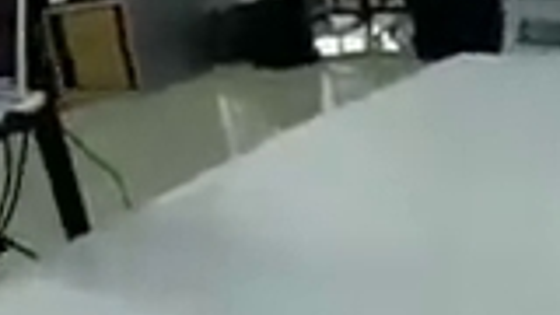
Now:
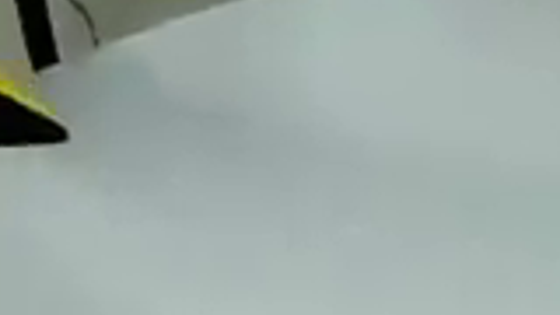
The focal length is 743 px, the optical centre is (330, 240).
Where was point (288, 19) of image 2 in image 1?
[306, 168]
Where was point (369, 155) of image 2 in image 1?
[432, 286]
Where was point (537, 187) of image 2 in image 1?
out of view
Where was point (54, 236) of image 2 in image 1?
out of view
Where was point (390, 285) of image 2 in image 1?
out of view
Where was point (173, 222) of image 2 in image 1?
out of view
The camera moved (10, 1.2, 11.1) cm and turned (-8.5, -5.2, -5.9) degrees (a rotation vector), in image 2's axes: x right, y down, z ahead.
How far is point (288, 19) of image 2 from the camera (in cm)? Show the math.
Same point in image 1: (306, 168)
Lens distortion: too large to triangulate
Depth by eye ~ 67.5 cm
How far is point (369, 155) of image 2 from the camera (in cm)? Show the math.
Same point in image 1: (432, 286)
Lens distortion: small
Corrected for the turn = (432, 286) rotated by (8.5, 5.2, 5.9) degrees = (502, 189)
Parallax in x = 502 - 369 = 133 px
Pixels from centre = 502 - 330 = 172 px
Depth = (focal length * move right - pixels from centre * move ahead) / parallax = (743 * 10 - 172 * 11.1) / 133 = (7430 - 1909.2) / 133 = 5520.8 / 133 = 41.5 cm
